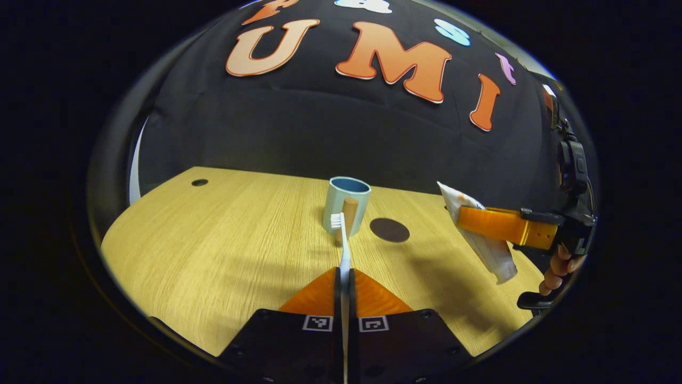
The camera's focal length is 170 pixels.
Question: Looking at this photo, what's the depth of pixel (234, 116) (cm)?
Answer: 43.3

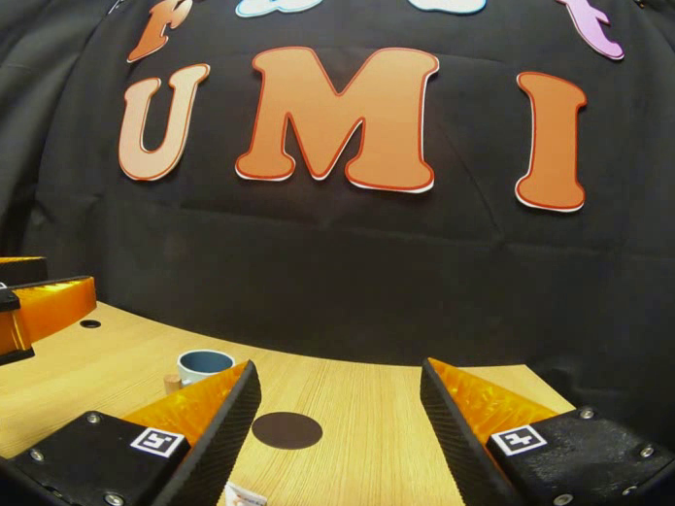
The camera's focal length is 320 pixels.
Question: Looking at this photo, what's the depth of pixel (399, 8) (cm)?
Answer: 44.0

